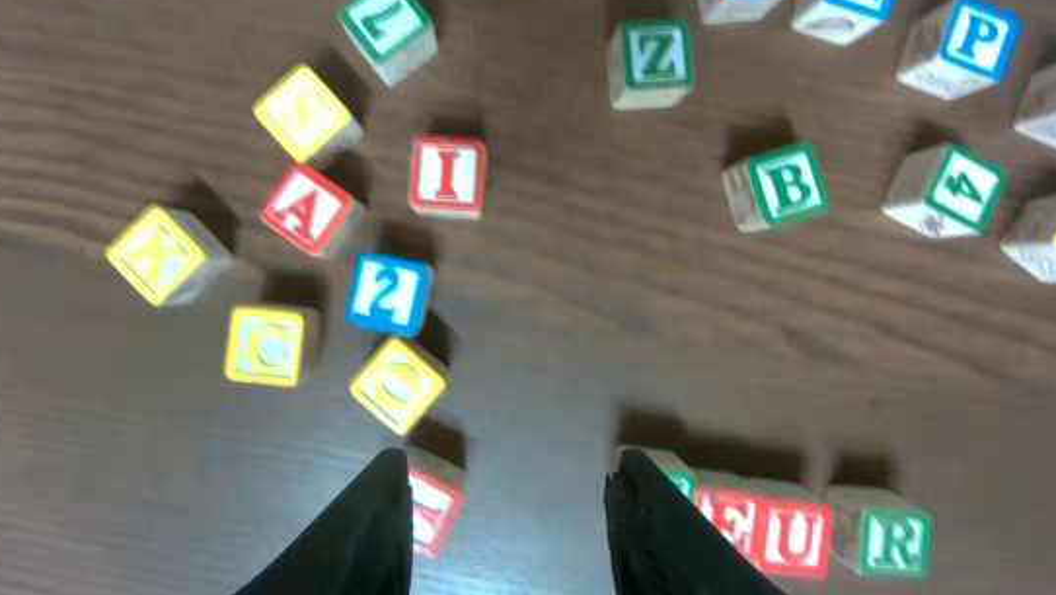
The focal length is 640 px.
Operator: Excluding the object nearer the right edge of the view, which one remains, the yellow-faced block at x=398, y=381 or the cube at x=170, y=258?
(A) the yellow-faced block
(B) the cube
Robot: B
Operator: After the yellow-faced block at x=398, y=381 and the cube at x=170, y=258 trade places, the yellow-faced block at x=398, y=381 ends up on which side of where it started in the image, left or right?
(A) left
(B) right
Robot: A
